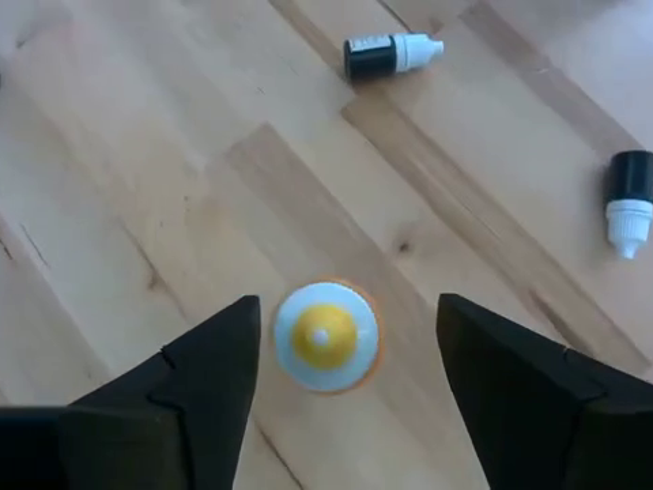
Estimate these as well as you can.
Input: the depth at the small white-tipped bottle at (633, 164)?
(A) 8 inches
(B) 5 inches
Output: (A) 8 inches
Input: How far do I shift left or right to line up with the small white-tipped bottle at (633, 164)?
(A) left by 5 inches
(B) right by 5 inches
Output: (B) right by 5 inches
